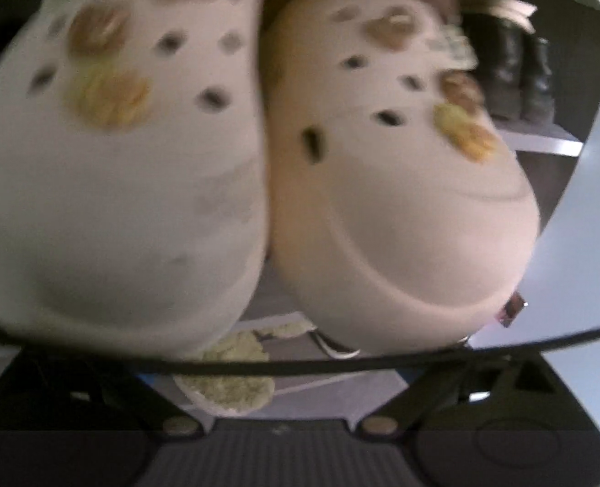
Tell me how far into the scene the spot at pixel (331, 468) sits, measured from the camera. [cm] It's 4.8 cm away.
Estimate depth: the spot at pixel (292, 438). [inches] 2.2 in, roughly.
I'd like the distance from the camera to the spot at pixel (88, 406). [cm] Looks like 5.8 cm.
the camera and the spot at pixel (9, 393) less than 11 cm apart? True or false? true
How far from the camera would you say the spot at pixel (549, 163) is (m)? 0.339 m.
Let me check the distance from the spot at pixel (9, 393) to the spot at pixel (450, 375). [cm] Roughly 11.6 cm.
